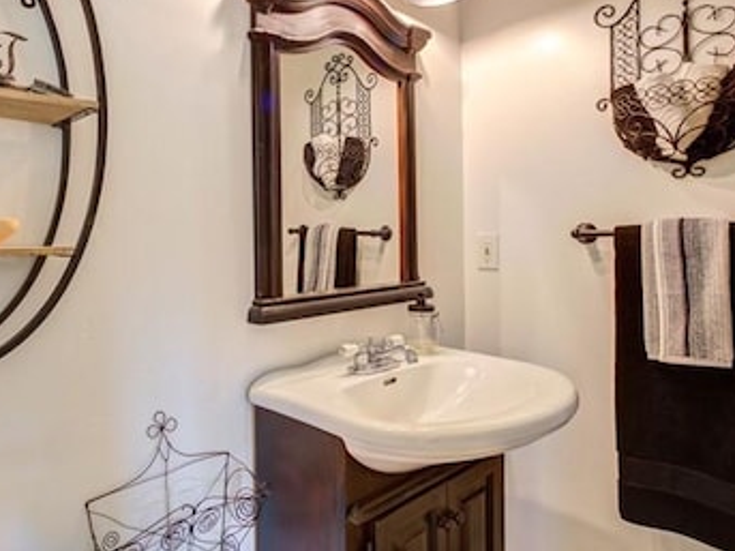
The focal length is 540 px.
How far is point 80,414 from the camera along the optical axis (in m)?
0.99

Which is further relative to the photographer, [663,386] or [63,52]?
[663,386]

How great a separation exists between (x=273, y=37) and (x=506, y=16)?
3.09ft

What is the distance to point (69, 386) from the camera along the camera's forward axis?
0.97 m

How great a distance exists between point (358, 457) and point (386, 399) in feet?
0.90

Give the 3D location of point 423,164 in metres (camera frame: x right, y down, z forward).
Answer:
(0.16, -0.37, 1.85)

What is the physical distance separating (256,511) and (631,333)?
110cm

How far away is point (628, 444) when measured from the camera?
168cm

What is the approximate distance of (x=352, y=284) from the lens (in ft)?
5.21

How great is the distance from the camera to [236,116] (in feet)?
4.11

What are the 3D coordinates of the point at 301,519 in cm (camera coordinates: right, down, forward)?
(-16, 53, 122)

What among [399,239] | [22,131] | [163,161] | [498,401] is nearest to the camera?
[22,131]

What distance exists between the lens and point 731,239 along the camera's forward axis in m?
1.52

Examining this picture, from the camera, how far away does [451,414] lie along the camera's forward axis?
1.50 meters

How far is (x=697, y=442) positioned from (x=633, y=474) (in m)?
0.18

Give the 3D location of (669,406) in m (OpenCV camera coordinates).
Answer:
(0.74, 0.33, 1.62)

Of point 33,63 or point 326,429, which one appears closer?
point 33,63

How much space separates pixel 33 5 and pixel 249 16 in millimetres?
534

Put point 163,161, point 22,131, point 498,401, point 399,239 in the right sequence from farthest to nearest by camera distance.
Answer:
point 399,239, point 498,401, point 163,161, point 22,131

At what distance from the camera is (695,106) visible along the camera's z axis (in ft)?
5.11

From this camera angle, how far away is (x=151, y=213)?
1092 millimetres

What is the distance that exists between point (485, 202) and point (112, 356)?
138 cm

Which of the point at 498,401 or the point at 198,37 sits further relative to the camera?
the point at 498,401
